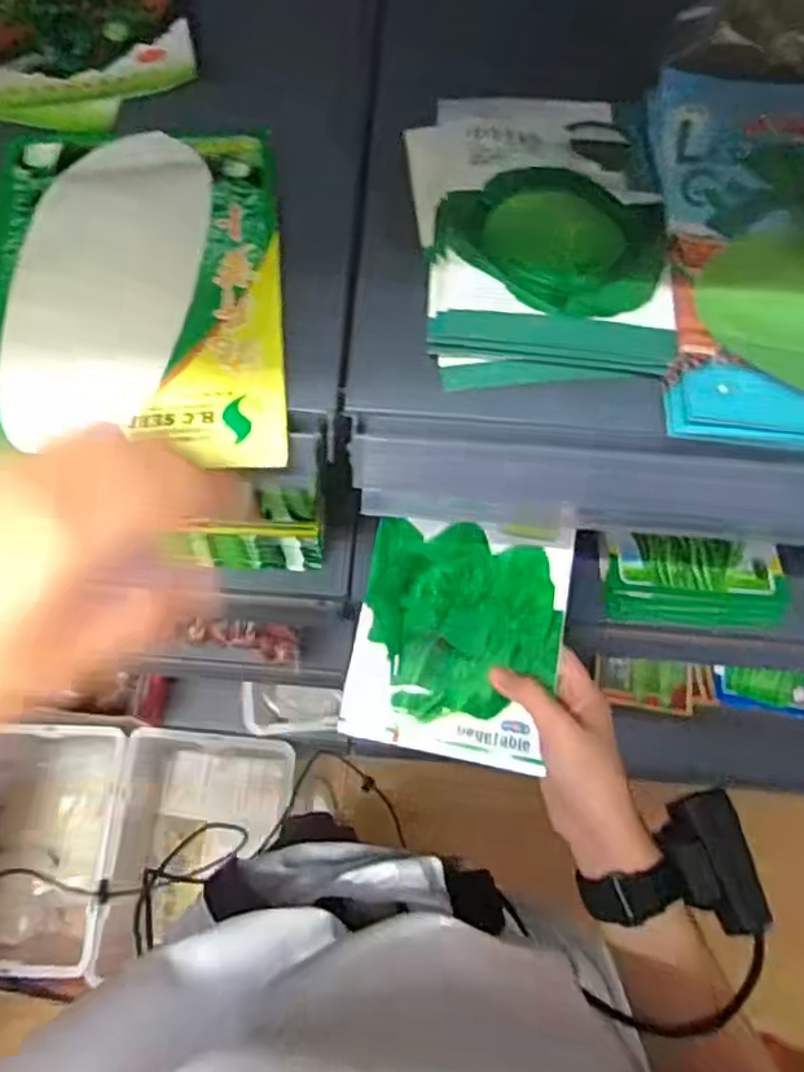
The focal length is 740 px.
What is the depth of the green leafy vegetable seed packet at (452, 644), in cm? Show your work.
Edges: (473, 522), (439, 757)
True size ≈ 15.4 cm
Apparent size = √((473 - 439)² + (757 - 522)²) = 237 px
Depth = focal length × true size / apparent size = 740 × 15.4 / 237 = 48.1 cm
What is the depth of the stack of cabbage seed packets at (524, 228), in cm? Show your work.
Edges: (539, 100), (539, 383)
True size ≈ 12.3 cm
Apparent size = 383 - 100 = 283 px
Depth = focal length × true size / apparent size = 740 × 12.3 / 283 = 32.2 cm
